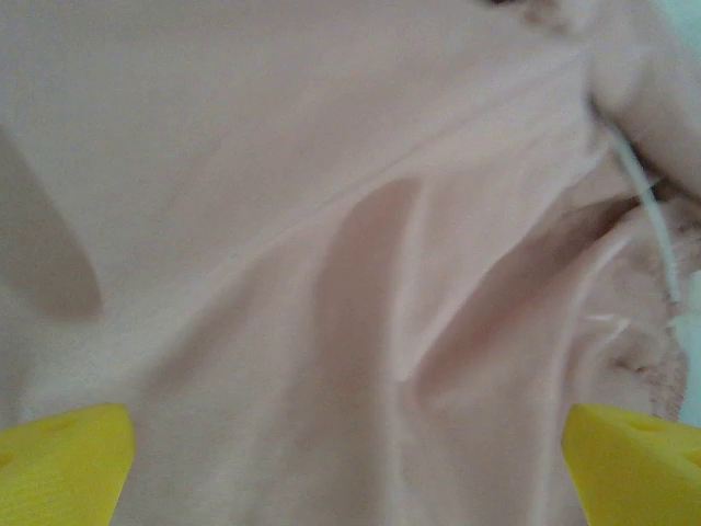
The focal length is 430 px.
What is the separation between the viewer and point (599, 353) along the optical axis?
0.232 metres

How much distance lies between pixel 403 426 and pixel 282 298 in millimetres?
85

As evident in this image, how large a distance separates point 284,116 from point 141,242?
70 mm

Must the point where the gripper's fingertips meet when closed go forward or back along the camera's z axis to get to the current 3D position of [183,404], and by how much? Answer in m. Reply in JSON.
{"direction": "forward", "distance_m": 0.047}

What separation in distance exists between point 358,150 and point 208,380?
10.8 centimetres

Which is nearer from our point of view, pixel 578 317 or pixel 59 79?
pixel 59 79

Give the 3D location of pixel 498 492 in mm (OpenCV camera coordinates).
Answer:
(68, 100, 187)

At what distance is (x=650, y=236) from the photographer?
0.283m

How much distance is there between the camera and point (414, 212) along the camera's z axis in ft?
0.642

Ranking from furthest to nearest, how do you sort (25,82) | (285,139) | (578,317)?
1. (578,317)
2. (285,139)
3. (25,82)

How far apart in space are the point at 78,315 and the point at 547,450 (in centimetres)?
19.4

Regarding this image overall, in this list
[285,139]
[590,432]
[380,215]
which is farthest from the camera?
[380,215]

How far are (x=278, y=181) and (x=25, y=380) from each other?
0.099m

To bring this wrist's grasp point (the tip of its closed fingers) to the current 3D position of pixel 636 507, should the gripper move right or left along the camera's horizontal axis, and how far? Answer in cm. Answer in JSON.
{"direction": "right", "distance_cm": 4.9}

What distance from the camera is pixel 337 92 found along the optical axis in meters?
0.176

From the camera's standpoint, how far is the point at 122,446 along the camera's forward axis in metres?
0.090

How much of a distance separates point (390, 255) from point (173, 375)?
0.329ft

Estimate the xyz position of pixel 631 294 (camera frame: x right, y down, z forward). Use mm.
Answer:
(178, 18, 264)

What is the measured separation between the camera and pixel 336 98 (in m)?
0.176

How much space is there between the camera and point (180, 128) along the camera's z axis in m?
0.141

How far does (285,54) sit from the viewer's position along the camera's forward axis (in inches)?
6.42

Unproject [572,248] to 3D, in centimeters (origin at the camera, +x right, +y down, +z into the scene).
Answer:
(13.5, -1.0, 25.3)

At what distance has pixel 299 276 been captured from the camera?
16.5 centimetres

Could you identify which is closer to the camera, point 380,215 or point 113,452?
point 113,452

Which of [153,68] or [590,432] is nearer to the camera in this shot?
[590,432]

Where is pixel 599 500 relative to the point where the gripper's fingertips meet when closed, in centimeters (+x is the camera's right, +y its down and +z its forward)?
(4.9, 1.0, -1.0)

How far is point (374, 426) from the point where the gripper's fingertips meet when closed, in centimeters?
9.9
